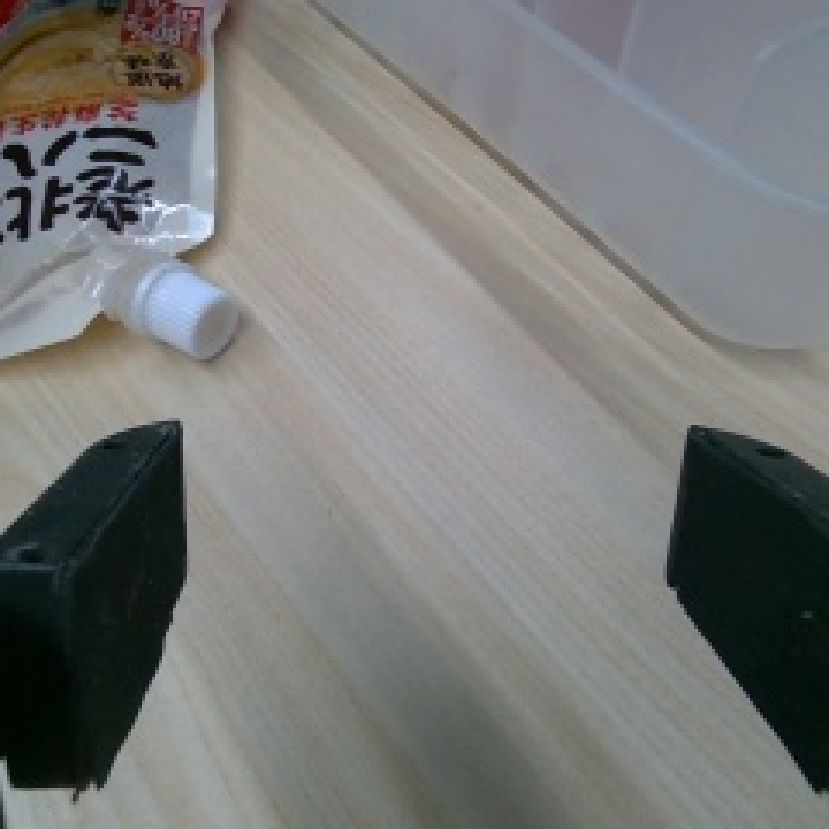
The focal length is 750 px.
If the robot turns its camera a little to the right, does the noodle packet at (67, 202) move toward the middle of the view?
Answer: no
Were the photo reflected across its horizontal midline, where would the noodle packet at (67, 202) end up, right or left?
Answer: left
